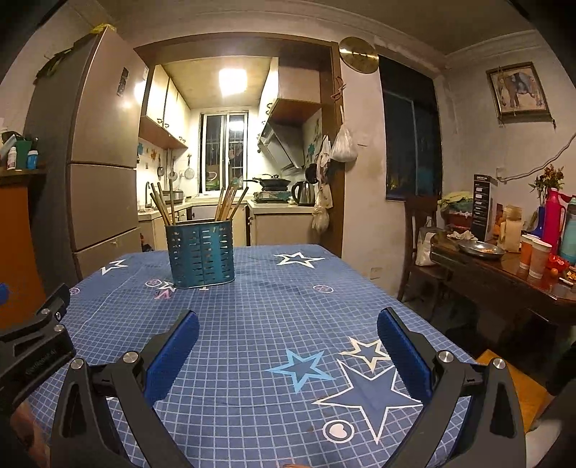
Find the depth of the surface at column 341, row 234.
1491 mm

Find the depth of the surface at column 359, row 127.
1339 mm

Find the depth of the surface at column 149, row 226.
1472 mm

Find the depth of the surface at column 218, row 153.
3266 mm

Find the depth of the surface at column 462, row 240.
728 mm

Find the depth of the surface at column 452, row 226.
1527 mm

